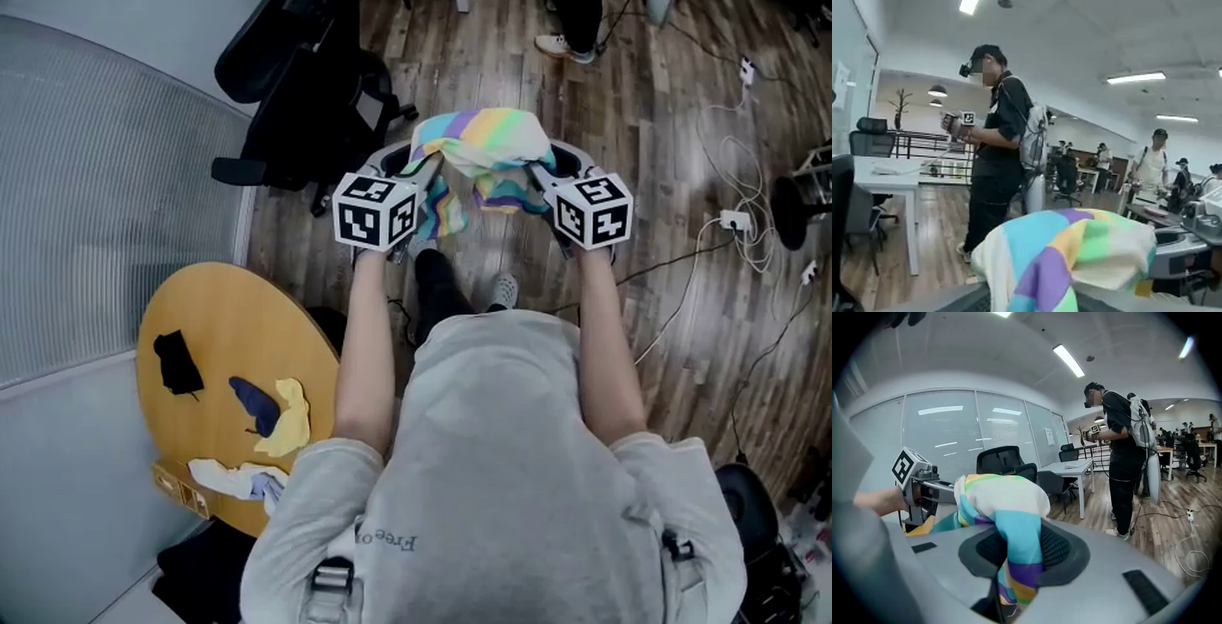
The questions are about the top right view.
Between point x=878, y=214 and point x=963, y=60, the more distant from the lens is point x=963, y=60.
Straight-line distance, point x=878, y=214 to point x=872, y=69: 2.61 metres.
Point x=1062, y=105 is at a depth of 4.52 metres.
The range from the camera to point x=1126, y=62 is 3.78 metres.
